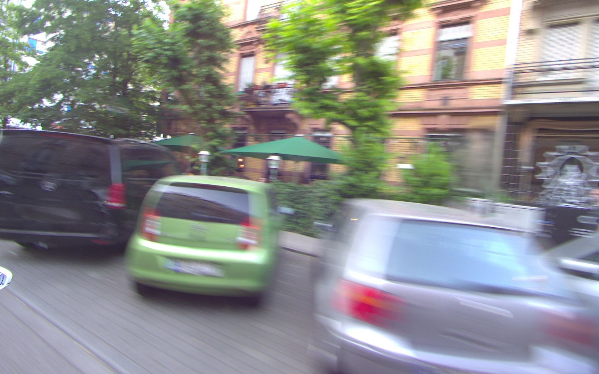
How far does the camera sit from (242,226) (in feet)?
11.4

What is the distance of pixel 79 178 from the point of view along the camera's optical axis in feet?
14.5

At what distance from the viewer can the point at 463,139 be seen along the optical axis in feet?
31.2

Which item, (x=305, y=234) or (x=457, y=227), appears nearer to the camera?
(x=457, y=227)

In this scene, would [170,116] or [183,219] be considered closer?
[183,219]

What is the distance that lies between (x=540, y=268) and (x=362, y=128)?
6032 mm

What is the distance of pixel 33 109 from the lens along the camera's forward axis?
15.0 m

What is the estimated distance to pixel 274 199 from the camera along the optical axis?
4.90 metres

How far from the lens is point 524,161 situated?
30.5ft

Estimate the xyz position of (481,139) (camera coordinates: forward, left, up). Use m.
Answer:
(10.15, -5.96, 1.77)

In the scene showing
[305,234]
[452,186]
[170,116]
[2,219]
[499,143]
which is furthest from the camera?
[170,116]

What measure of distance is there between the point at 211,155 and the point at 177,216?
9086mm

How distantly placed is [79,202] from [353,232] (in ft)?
13.3

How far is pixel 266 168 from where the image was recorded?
48.7 ft

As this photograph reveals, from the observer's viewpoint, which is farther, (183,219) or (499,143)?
(499,143)

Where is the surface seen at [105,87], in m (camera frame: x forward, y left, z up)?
(12.30, 7.81, 4.17)

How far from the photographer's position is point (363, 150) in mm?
7796

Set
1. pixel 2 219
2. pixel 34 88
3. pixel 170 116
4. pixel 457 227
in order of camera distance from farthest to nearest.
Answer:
pixel 170 116, pixel 34 88, pixel 2 219, pixel 457 227

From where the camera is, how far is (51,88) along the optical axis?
11.6 meters

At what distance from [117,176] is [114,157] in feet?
0.90

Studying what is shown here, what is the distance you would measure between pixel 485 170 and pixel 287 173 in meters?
7.77

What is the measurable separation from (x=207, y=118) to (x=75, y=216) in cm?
780

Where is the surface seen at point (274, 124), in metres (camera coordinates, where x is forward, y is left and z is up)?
(14.51, 1.26, 3.21)
